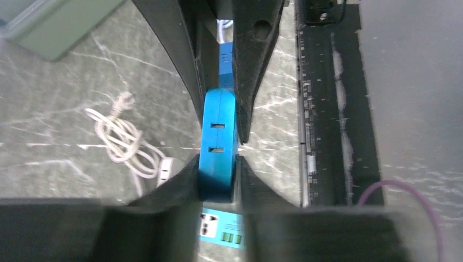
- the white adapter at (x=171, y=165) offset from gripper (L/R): 8.3 cm to the left
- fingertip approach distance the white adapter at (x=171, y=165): 10.1 cm
